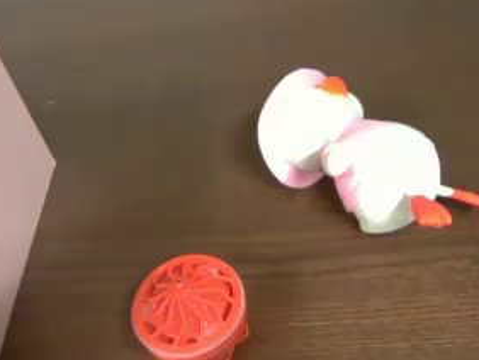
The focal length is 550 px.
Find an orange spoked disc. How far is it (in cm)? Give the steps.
Location: (191, 326)
Opposite edges: (152, 354), (235, 272)
Apparent span = sqrt((235 - 152)**2 + (354 - 272)**2) = 117 px
Real span ~ 5.1 cm
Depth = focal length * real span / apparent span = 550 * 5.1 / 117 = 24.0 cm
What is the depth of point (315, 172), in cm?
31.1
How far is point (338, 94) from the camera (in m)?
0.301
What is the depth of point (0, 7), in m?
0.583
